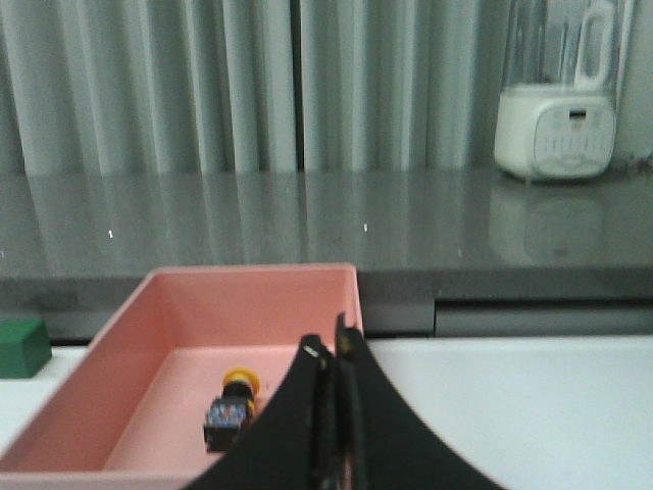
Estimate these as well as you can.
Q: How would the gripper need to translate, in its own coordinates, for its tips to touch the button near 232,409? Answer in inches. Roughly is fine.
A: 3 inches to the left, 9 inches down and 11 inches forward, gripper frame.
